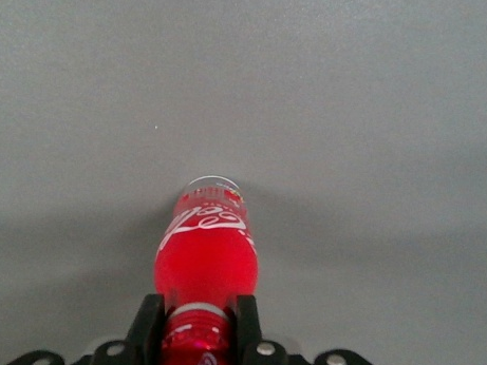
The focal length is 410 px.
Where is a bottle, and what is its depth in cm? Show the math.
Location: (207, 258)
Opposite edges: (161, 293), (251, 293)
Size in the image = 251 - 161 = 90 px
Actual size ≈ 3.7 cm
Distance from the camera = focal length * actual size / size in the image = 410 * 3.7 / 90 = 16.9 cm
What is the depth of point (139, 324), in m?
0.127
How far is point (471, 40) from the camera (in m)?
0.284
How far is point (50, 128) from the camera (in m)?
0.286
